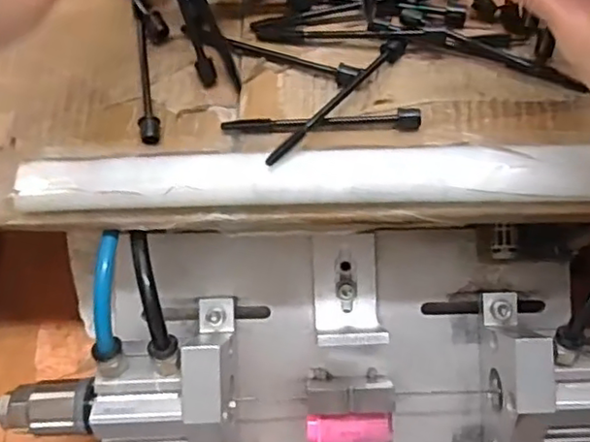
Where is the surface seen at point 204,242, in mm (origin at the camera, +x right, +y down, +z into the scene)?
(-54, 13, 380)

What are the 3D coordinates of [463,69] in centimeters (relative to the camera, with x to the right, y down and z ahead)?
(8.9, -8.0, 32.4)

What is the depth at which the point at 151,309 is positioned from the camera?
12.17 inches

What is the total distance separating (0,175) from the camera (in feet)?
1.05

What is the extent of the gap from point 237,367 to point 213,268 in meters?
0.06

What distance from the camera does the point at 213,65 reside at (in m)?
0.33

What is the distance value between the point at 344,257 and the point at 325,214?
7.7cm

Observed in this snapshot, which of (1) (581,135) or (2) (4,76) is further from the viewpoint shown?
(2) (4,76)

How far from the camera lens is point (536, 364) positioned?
308 mm

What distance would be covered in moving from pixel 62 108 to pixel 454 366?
0.27 meters

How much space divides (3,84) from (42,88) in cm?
2.0

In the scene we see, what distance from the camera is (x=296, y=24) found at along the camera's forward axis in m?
0.34

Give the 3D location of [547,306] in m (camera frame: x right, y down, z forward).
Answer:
(0.156, 0.053, 0.376)

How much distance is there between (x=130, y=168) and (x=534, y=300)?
0.25m

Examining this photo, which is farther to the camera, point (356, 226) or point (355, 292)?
point (355, 292)

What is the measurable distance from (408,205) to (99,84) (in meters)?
0.18

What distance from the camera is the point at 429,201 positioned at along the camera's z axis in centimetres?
29.7

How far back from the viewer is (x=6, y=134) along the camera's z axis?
1.095 feet

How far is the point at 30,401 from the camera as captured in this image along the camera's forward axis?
340 millimetres

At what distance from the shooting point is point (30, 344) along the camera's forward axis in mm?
434

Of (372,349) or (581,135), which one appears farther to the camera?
(372,349)
